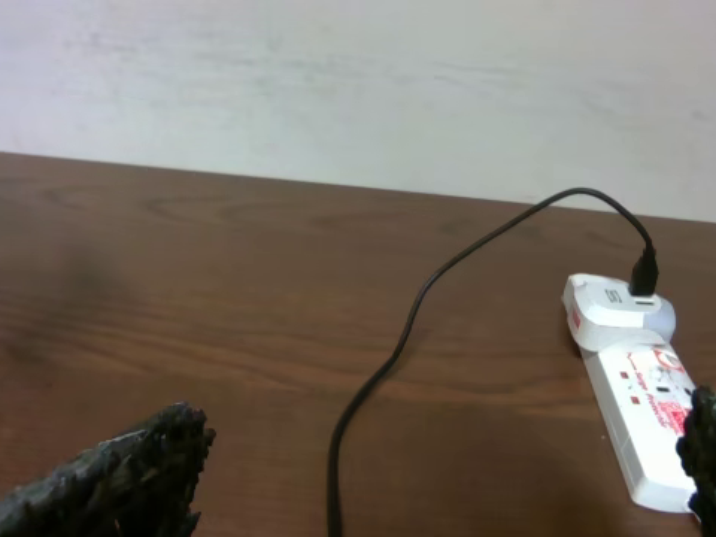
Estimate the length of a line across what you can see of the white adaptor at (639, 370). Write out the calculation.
True size ≈ 15.1 cm
Endpoints: (606, 277), (687, 500)
Size in pixels = √((687 − 606)² + (500 − 277)²) = 237 px
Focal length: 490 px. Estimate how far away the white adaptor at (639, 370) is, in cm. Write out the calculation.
Distance = focal length × true size / size in pixels = 490 × 15.1 / 237 = 31.2 cm
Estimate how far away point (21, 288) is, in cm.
38.5
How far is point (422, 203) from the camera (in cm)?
58.5
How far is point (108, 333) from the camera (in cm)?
34.8
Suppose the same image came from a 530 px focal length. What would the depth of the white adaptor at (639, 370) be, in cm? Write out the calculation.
Distance = focal length × true size / size in pixels = 530 × 15.1 / 237 = 33.8 cm
